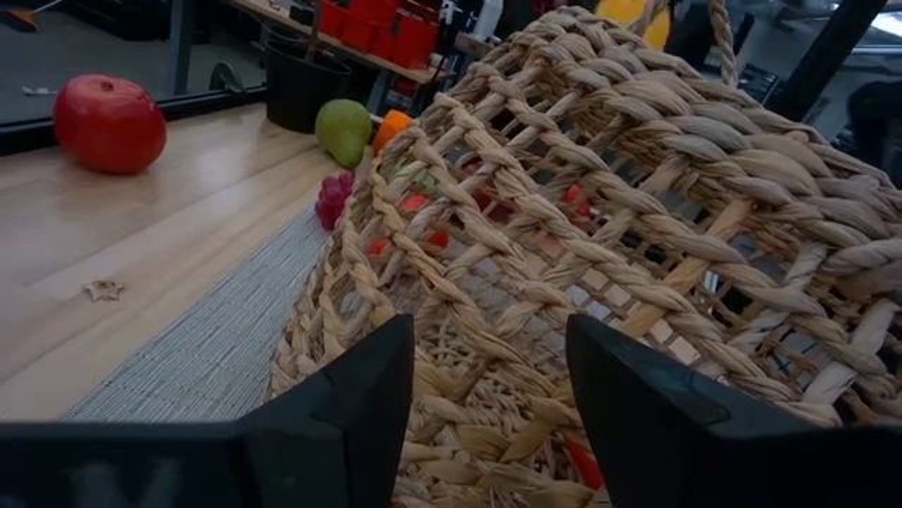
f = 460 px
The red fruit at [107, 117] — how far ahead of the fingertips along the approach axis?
0.29 m
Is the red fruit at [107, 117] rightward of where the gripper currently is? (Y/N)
N
